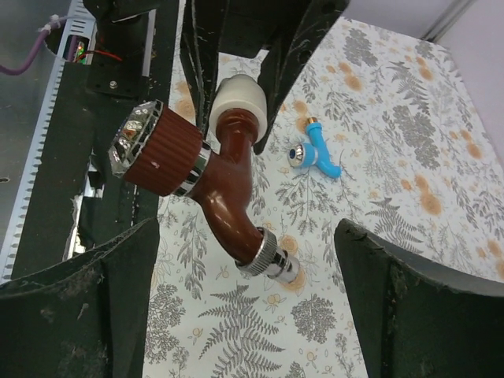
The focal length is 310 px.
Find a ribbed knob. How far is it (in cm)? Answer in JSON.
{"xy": [161, 150], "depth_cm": 12.5}
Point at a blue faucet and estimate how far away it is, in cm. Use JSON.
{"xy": [315, 153], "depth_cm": 47.1}
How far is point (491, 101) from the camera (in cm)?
70.2
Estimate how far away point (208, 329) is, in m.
0.35
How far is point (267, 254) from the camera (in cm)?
14.4
